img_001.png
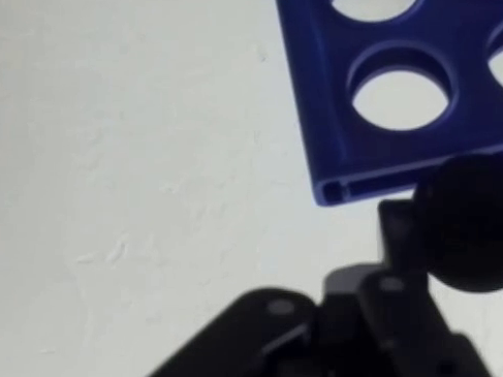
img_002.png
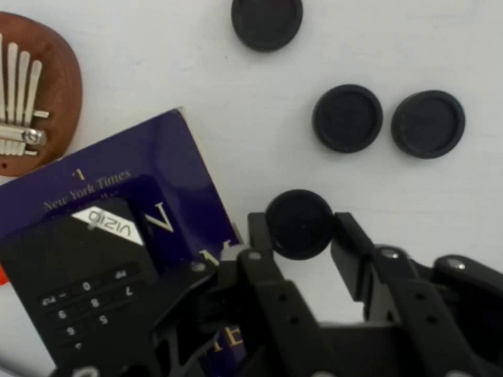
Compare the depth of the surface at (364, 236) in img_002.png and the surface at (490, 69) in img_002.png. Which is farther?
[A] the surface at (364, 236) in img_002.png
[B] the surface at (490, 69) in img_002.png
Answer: [B]
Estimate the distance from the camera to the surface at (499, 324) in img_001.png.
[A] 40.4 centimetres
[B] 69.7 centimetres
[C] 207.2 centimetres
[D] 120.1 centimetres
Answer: [A]
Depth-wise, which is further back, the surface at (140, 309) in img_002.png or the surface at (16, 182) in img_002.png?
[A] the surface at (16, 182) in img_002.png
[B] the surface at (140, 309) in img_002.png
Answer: [A]
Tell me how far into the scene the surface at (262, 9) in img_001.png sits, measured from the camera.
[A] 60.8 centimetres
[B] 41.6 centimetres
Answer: [B]
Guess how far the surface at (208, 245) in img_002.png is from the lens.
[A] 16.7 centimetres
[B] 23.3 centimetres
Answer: [A]
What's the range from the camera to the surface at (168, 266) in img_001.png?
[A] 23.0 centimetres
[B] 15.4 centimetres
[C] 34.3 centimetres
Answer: [C]
